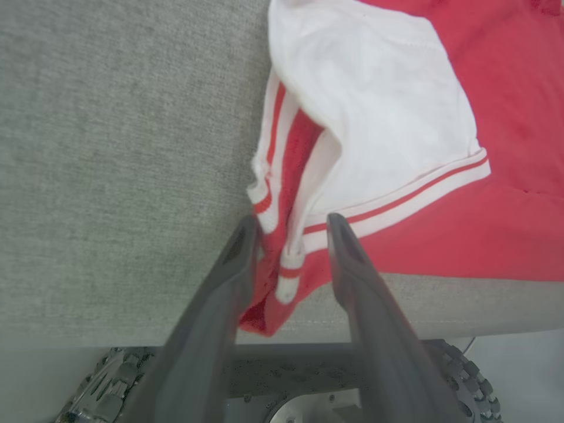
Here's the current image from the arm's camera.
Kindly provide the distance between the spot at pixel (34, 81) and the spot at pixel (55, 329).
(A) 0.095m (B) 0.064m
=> A
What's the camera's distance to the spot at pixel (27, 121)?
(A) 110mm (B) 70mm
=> A
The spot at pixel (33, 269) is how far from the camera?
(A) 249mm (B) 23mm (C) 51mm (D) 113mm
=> D
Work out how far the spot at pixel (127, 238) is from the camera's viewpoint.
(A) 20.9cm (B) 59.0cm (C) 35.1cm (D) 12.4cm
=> D
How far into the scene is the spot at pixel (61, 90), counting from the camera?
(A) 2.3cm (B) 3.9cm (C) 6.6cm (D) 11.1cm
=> D
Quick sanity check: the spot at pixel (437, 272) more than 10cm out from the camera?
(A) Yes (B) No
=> A
